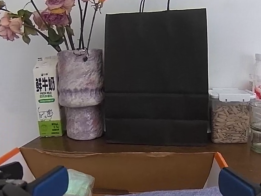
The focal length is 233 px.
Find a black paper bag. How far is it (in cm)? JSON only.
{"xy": [156, 78], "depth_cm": 55.8}
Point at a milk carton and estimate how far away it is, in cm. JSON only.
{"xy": [45, 104], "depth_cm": 63.9}
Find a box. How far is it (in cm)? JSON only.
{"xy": [118, 169], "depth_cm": 35.4}
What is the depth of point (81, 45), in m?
0.570
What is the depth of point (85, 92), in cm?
59.0
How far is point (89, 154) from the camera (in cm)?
35.4
